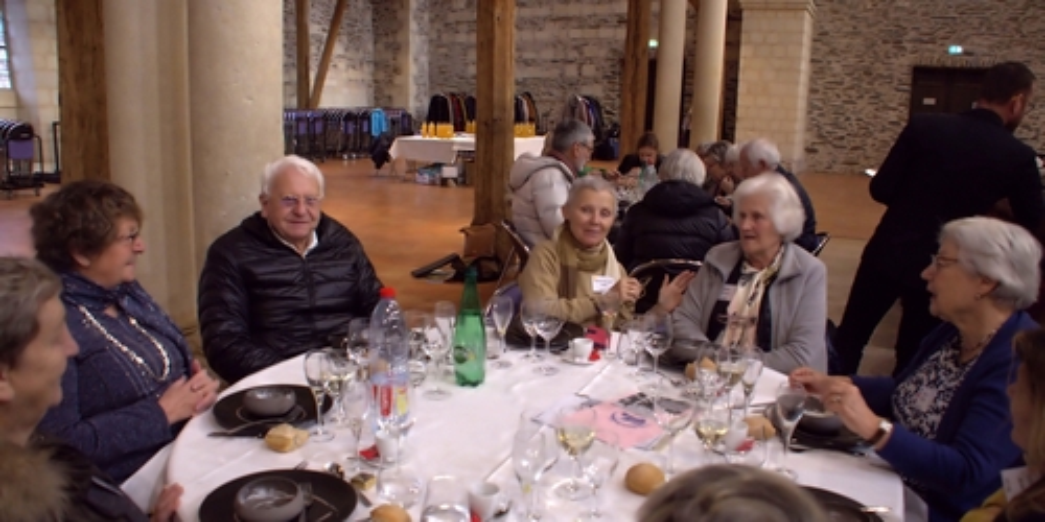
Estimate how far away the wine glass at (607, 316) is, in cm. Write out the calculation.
Opposite edges: (603, 292), (610, 337)
Actual size ~ 14.8 cm
Size in the image = sqrt((610 - 603)**2 + (337 - 292)**2) = 46 px
Focal length ~ 820 px
Distance = focal length * actual size / size in the image = 820 * 14.8 / 46 = 263.8 cm
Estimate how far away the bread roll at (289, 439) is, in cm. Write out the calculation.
Opposite edges: (264, 437), (309, 437)
Actual size ~ 10.1 cm
Size in the image = 309 - 264 = 45 px
Distance = focal length * actual size / size in the image = 820 * 10.1 / 45 = 184.0 cm
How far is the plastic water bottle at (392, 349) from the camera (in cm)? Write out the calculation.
Opposite edges: (388, 286), (388, 428)
Actual size ~ 34.5 cm
Size in the image = 428 - 286 = 142 px
Distance = focal length * actual size / size in the image = 820 * 34.5 / 142 = 199.2 cm
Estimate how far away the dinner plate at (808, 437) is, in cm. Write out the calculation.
Opposite edges: (764, 413), (866, 446)
Actual size ~ 25.4 cm
Size in the image = sqrt((866 - 764)**2 + (446 - 413)**2) = 107 px
Distance = focal length * actual size / size in the image = 820 * 25.4 / 107 = 194.7 cm
